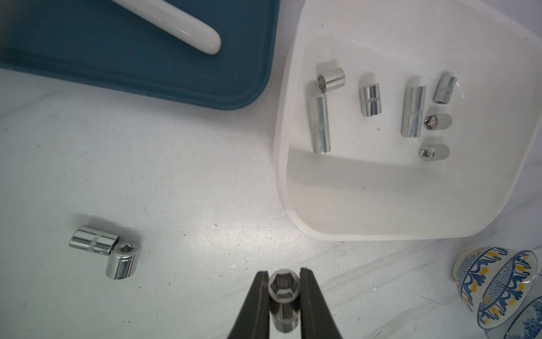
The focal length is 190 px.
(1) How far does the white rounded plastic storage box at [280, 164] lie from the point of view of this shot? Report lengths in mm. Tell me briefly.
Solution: About 114 mm from the camera.
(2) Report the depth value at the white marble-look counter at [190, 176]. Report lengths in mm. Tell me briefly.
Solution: Roughly 161 mm from the viewpoint.
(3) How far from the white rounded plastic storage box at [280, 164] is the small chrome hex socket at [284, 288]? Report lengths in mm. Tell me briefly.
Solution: Somewhere around 60 mm.
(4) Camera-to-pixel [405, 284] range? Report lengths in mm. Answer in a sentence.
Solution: The camera is 289 mm from pixel [405, 284].
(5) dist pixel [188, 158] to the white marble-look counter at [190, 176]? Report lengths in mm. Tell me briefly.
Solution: Best guess: 15 mm.
